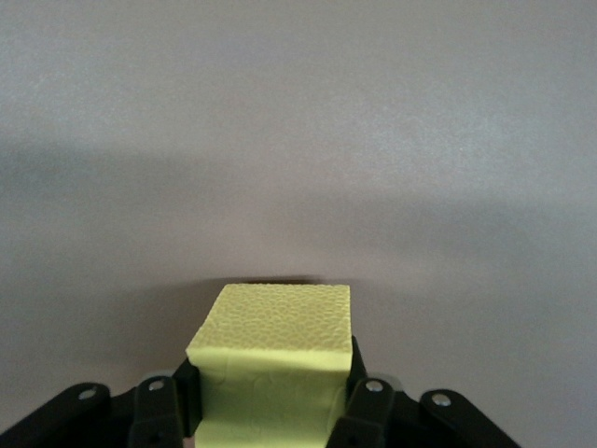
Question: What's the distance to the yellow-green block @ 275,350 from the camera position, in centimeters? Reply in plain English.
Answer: The camera is 12.0cm from the yellow-green block @ 275,350.

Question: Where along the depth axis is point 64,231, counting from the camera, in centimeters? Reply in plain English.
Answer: Its depth is about 17.6cm.

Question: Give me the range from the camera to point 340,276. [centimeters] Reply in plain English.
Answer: About 19.7cm from the camera.

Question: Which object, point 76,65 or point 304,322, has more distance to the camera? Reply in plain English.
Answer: My answer is point 76,65.

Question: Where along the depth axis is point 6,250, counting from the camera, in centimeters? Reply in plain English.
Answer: It's about 17.5cm away.

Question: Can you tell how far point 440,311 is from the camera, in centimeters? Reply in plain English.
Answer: 20.8cm, roughly.

